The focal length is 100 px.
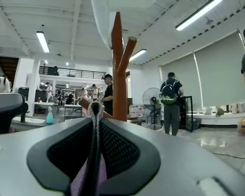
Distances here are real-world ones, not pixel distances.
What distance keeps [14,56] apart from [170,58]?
6.632m

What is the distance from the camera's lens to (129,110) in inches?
200.74

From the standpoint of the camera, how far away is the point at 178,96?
8.588 ft

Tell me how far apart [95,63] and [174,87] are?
333.8 centimetres

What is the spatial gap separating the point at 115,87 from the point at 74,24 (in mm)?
2407

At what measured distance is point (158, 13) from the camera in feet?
6.015

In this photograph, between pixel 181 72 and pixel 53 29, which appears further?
pixel 181 72

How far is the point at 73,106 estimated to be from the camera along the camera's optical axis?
3836 mm

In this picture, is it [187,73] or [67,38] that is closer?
[67,38]

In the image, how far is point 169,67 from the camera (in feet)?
13.995

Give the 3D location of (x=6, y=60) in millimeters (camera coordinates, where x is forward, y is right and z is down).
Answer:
(2770, -5307, -1376)

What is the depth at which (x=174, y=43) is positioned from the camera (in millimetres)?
3294

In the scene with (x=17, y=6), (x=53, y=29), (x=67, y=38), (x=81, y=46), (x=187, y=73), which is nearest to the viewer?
(x=17, y=6)

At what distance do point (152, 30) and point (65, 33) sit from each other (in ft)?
7.962

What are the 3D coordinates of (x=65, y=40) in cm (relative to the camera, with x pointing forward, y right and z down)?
(258.4, -173.7, -172.8)

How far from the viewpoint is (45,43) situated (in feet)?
7.054

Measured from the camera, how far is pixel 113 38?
0.238m
